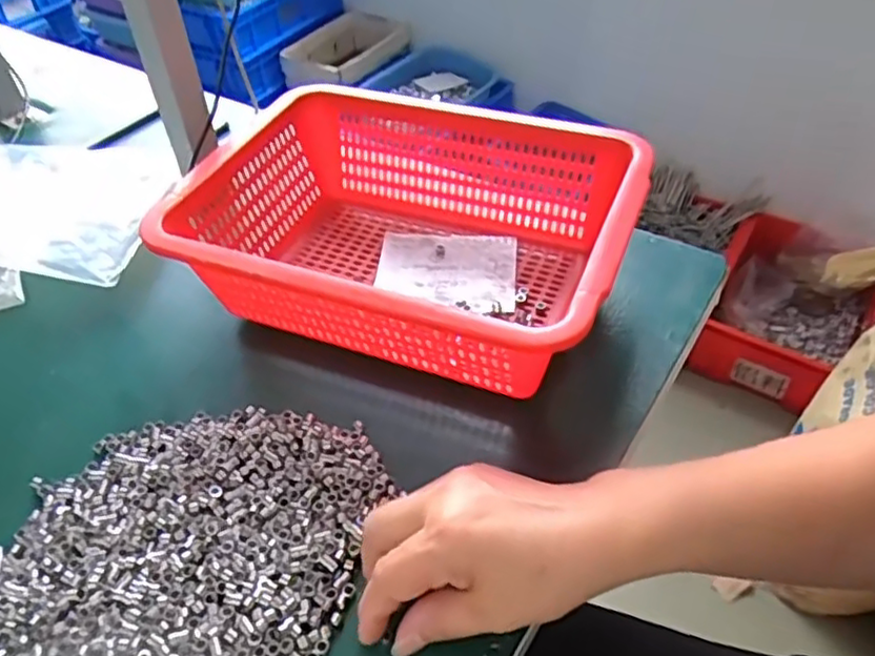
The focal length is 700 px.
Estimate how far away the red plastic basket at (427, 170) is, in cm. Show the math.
Opposite edges: (184, 176), (605, 299)
Actual span ≈ 32.0 cm
Span in the image = √((605 − 184)² + (299 − 176)²) = 439 px
Depth = focal length × actual span / span in the image = 700 × 32.0 / 439 = 51.0 cm
